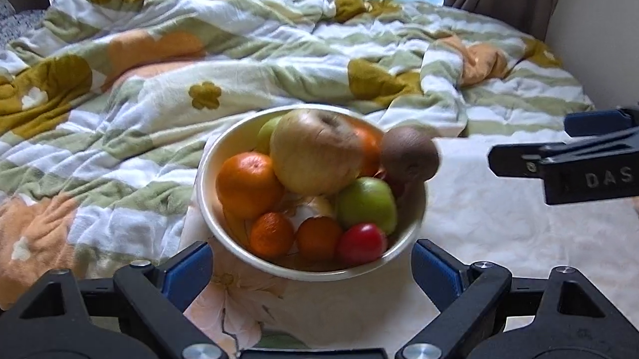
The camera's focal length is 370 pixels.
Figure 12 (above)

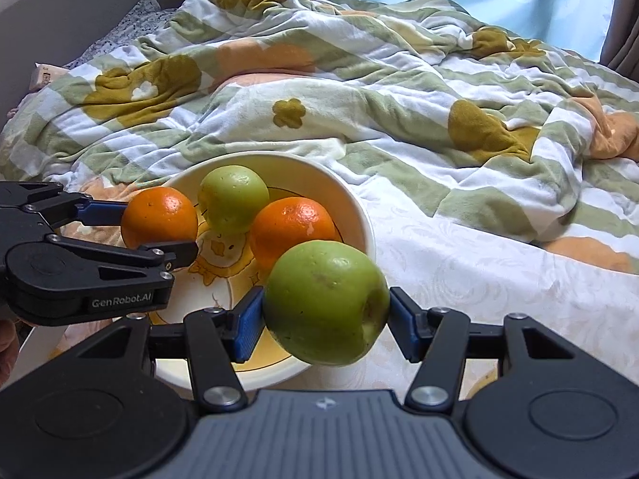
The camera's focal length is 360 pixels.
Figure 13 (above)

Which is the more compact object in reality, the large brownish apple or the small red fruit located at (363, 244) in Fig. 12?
small red fruit
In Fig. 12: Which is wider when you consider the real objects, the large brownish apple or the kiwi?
large brownish apple
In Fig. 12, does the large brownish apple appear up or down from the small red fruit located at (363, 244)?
up
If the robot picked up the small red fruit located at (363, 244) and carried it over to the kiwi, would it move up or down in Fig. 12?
up
